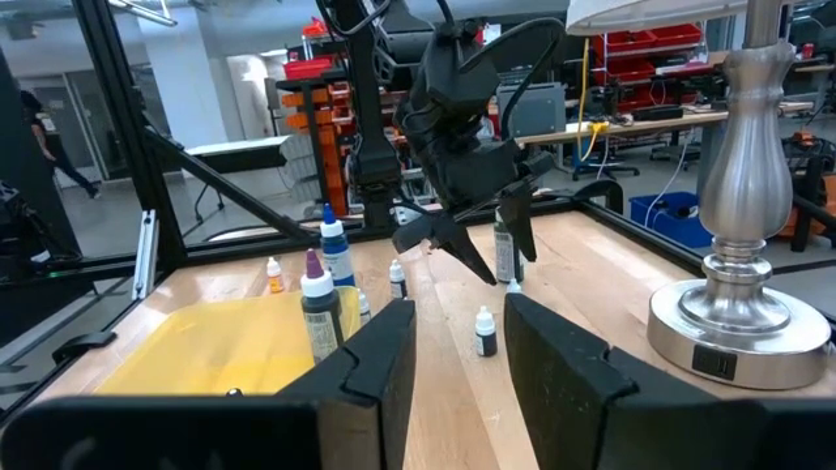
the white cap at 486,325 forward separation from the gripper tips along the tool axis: 24 cm
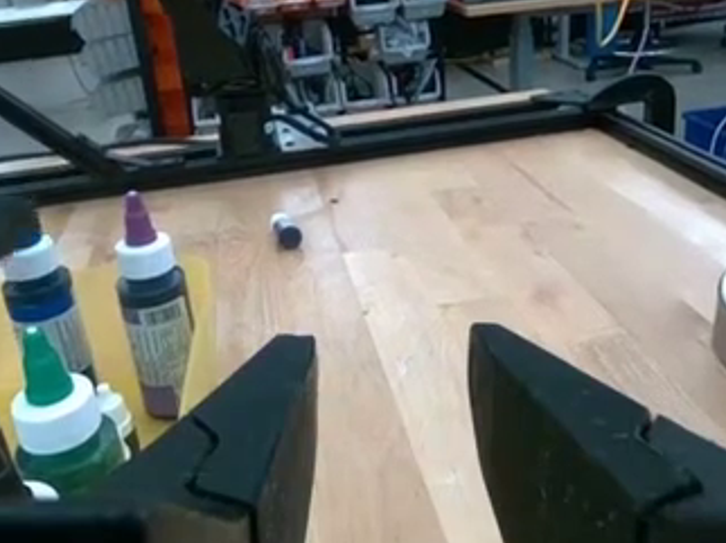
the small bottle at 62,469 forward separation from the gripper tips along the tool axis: 11 cm
